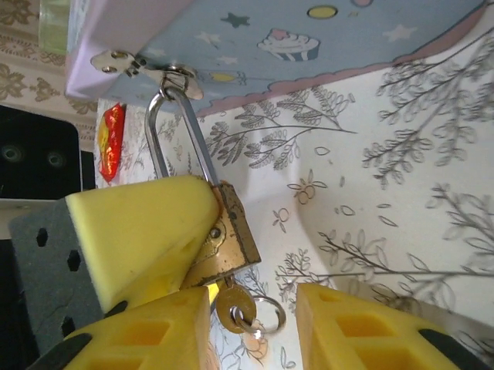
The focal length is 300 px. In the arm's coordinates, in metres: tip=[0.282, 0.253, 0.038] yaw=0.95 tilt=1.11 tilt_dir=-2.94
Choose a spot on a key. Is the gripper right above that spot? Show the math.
Key: pixel (234, 297)
Going straight down, the gripper lands at: (253, 299)
Gap right in the picture ≈ 0.001 m
Gap up in the picture ≈ 0.002 m
Picture right, in the arm's axes = (cos(yaw), sin(yaw)) = (cos(0.95), sin(0.95)) = (0.582, 0.813)
Picture up, in the arm's axes = (-sin(yaw), cos(yaw)) = (-0.813, 0.582)
Move = gap right * picture right + gap up * picture up = 0.001 * (0.582, 0.813) + 0.002 * (-0.813, 0.582) = (-0.001, 0.002) m
Goal = tip + move = (0.282, 0.253) + (-0.001, 0.002) = (0.281, 0.255) m
Distance to move = sqrt((-0.001)^2 + 0.002^2) = 0.002 m
Lined up (within 0.02 m)? 0.002 < 0.02, so yes
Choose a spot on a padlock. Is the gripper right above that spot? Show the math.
Padlock: pixel (228, 250)
Going straight down, the gripper lands at: (253, 299)
Gap right in the picture ≈ 0.005 m (as if seen from straight overhead; perspective puts the point's pixel left of the landing spot)
Gap up in the picture ≈ 0.015 m
Picture right, in the arm's axes = (cos(yaw), sin(yaw)) = (cos(0.95), sin(0.95)) = (0.582, 0.813)
Picture up, in the arm's axes = (-sin(yaw), cos(yaw)) = (-0.813, 0.582)
Move = gap right * picture right + gap up * picture up = 0.005 * (0.582, 0.813) + 0.015 * (-0.813, 0.582) = (-0.009, 0.013) m
Goal = tip + move = (0.282, 0.253) + (-0.009, 0.013) = (0.273, 0.266) m
Distance to move = sqrt((-0.009)^2 + 0.013^2) = 0.016 m
Lined up (within 0.02 m)? 0.016 < 0.02, so yes
